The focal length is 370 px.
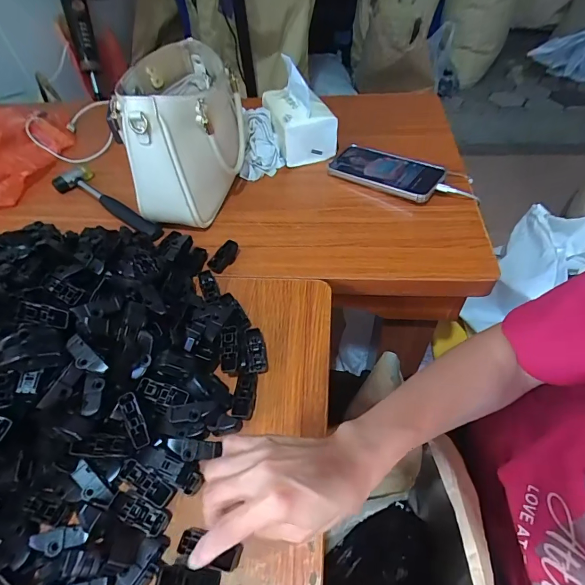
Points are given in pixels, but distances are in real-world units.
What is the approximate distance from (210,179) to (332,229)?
6.87 inches

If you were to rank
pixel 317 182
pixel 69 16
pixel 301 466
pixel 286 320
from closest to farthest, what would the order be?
pixel 301 466, pixel 286 320, pixel 317 182, pixel 69 16

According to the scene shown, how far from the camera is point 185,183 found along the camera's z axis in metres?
0.469

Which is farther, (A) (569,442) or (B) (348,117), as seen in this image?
(B) (348,117)

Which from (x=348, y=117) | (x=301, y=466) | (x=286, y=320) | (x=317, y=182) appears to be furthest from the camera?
(x=348, y=117)

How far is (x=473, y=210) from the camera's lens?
1.679 ft

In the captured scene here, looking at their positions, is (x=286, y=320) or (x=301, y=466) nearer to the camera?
(x=301, y=466)

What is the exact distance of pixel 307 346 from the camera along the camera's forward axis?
0.398 m

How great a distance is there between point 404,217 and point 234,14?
1.007 m

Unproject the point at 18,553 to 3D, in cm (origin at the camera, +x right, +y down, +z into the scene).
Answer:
(-21.3, 20.3, 28.9)

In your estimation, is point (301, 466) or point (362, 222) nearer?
point (301, 466)

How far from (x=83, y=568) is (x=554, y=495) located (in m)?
0.368

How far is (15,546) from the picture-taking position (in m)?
0.292

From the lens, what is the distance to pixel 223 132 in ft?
1.611

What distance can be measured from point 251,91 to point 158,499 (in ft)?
4.401

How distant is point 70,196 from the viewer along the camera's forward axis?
23.30 inches

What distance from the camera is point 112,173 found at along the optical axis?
0.634 metres

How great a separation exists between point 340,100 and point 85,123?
19.85 inches

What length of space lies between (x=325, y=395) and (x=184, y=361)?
13.9 cm

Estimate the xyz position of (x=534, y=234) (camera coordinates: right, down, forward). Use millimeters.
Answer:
(402, -96, 617)

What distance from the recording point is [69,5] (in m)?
1.182

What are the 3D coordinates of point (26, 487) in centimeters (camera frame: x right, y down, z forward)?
(-22.0, 16.2, 30.8)

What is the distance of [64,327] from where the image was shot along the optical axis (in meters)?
0.331
